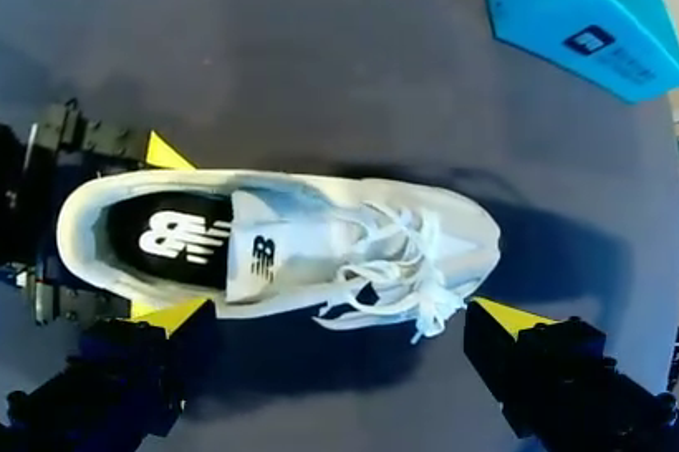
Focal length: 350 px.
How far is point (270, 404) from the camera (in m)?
0.227
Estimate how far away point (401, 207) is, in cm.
18.9
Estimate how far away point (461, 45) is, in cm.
33.6
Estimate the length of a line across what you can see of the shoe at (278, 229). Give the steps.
True size ≈ 6.7 cm
Opposite edges: (270, 313), (285, 173)
Size in pixels = √((285 − 270)² + (313 − 173)²) = 141 px
